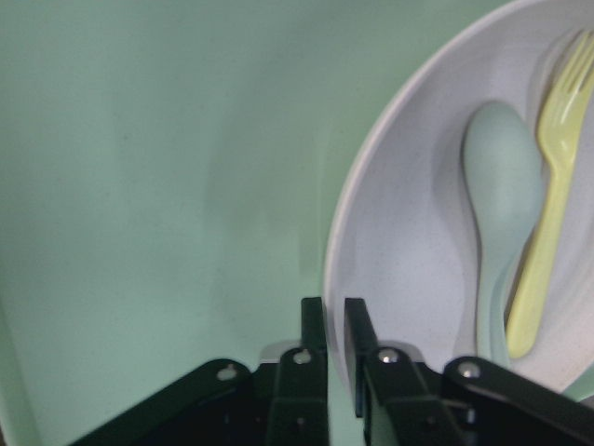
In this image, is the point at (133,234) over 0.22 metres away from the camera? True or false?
False
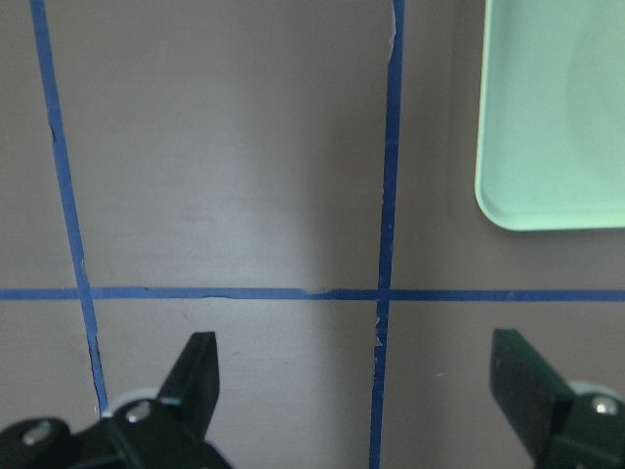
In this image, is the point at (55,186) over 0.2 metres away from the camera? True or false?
True
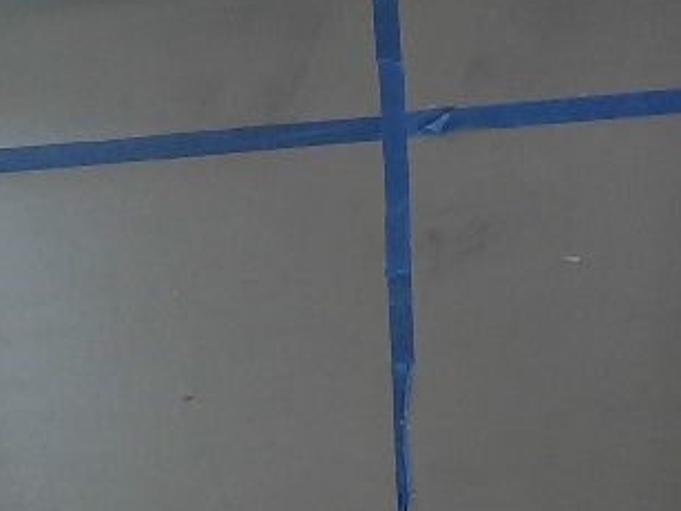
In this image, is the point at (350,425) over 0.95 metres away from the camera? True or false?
False
